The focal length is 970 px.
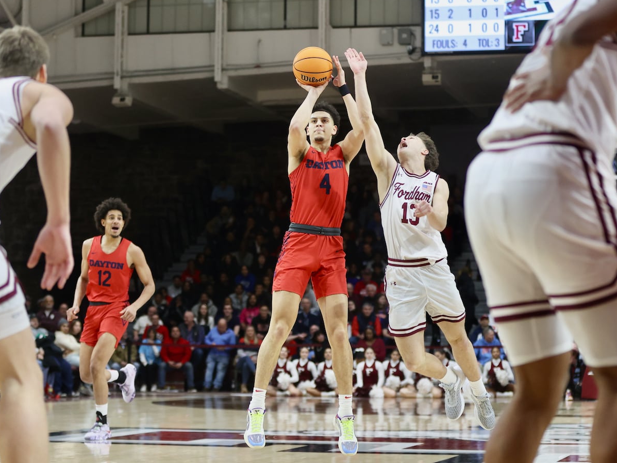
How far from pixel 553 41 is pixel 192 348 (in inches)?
586

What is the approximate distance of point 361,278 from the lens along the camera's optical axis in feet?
61.4

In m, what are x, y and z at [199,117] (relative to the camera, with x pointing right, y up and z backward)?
(-2.44, 2.55, -21.81)

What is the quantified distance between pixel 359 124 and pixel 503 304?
4110 mm

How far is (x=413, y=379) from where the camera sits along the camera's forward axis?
15246 mm

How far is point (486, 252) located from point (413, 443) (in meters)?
4.62

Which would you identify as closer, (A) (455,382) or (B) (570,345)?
(B) (570,345)

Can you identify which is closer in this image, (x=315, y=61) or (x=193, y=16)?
(x=315, y=61)

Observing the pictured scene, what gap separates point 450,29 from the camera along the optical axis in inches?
573

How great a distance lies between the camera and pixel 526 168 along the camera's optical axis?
2.48 m

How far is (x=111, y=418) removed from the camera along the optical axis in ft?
33.3

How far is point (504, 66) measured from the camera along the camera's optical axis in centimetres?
1738

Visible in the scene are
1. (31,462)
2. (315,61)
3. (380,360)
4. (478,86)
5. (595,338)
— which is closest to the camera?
(595,338)

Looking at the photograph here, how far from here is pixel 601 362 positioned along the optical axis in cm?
254

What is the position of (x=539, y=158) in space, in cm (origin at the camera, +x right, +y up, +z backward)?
(59, 19, -247)

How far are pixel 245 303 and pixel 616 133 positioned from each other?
1615 cm

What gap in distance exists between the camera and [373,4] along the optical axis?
674 inches

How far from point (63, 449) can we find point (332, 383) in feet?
29.6

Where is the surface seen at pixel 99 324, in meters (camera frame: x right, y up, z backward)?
(-1.81, -0.80, -8.46)

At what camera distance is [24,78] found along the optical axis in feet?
10.7

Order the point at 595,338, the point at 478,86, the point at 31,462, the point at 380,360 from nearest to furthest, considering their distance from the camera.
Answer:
the point at 595,338, the point at 31,462, the point at 380,360, the point at 478,86

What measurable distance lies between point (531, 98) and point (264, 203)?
19.6 metres

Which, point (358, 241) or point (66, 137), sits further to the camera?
point (358, 241)
